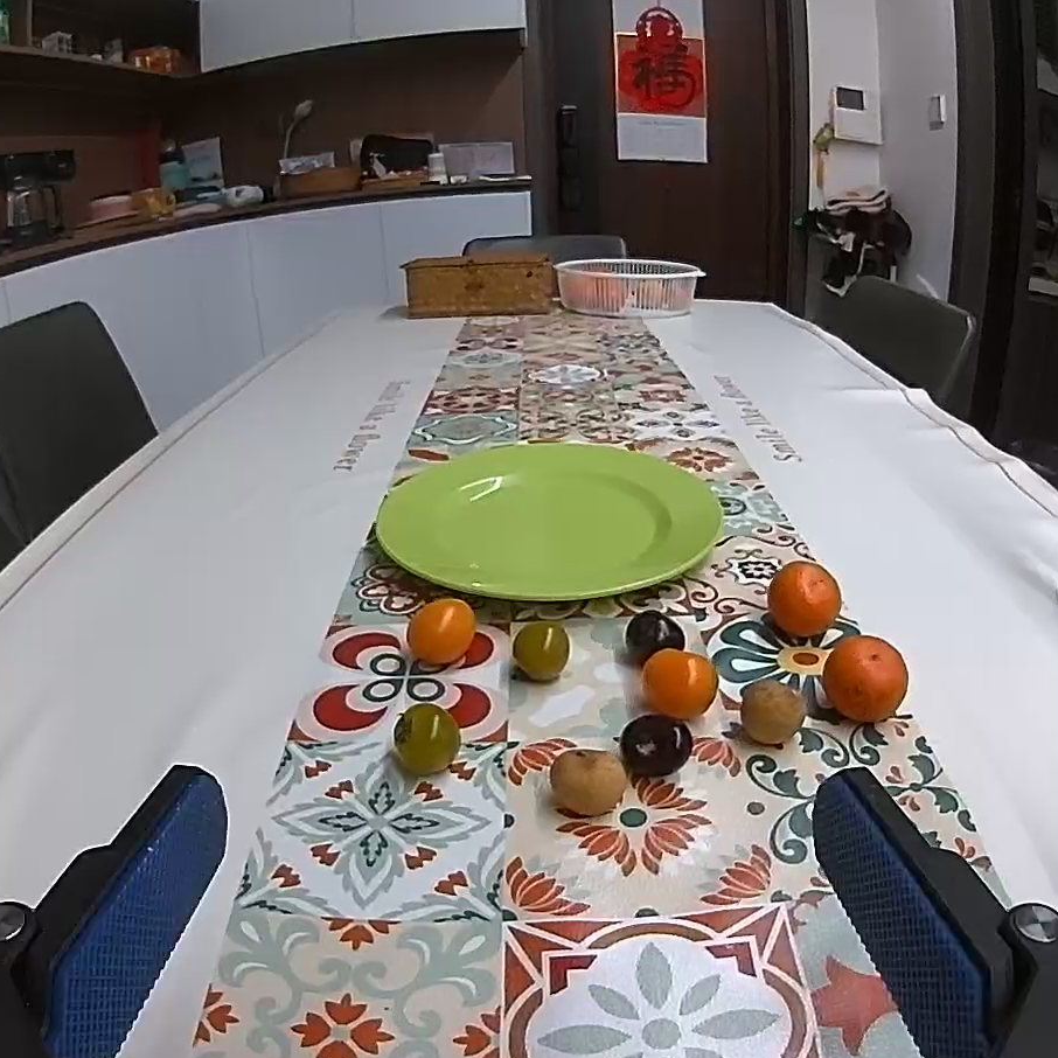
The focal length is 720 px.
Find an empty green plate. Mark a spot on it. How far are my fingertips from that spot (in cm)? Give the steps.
Where the fingertips would meet: at (518, 755), depth ≈ 13.1 cm
Empty green plate: at (549, 519), depth ≈ 47.0 cm
Ahead = object depth - fingertip depth = 47.0 - 13.1 = 33.9 cm
Right of the fingertips ≈ 2.0 cm
Down from the fingertips ≈ -6.7 cm
Total distance = √(ahead² + right² + down²) = √(33.9² + 2.0² + (-6.7)²) = 34.6 cm
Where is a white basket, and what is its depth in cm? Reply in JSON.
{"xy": [630, 286], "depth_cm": 111.8}
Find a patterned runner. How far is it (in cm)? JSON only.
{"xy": [411, 883], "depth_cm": 23.8}
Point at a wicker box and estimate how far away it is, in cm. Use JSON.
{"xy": [477, 286], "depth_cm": 115.8}
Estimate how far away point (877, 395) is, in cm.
75.5
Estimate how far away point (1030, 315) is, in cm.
170.3
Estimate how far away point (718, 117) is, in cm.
214.0
